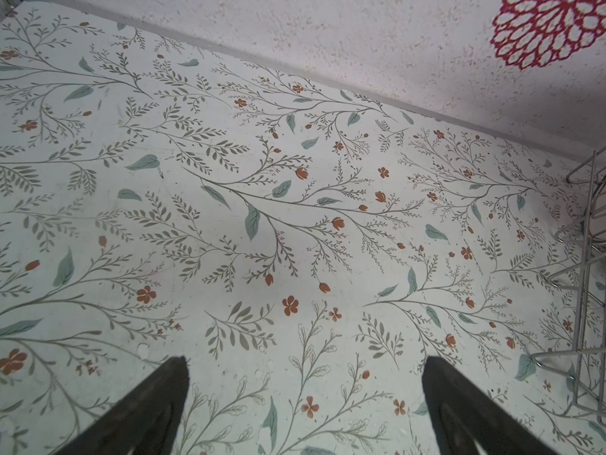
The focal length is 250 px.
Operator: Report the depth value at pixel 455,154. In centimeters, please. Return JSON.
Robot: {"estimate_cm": 40.1}
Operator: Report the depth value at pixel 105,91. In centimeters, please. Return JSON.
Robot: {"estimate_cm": 30.3}
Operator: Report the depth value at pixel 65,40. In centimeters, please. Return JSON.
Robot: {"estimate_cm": 32.4}
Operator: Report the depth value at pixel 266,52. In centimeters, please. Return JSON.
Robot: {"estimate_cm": 41.4}
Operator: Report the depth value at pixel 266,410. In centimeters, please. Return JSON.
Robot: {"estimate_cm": 20.8}
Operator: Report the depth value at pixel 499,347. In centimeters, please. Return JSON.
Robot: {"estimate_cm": 27.7}
